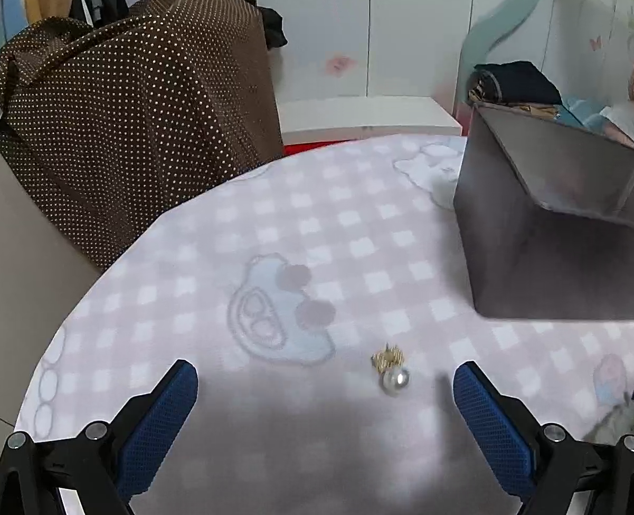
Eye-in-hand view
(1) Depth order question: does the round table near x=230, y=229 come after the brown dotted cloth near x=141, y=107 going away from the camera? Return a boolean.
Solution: false
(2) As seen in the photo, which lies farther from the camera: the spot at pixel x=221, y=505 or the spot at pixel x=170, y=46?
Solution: the spot at pixel x=170, y=46
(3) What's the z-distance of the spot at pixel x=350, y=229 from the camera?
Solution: 18.2cm
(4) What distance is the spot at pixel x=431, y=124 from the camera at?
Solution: 95.7cm
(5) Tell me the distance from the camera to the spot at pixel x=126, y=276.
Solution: 17.0cm
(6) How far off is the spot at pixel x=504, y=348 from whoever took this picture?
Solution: 12.5cm
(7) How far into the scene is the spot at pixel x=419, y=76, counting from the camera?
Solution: 109.4cm
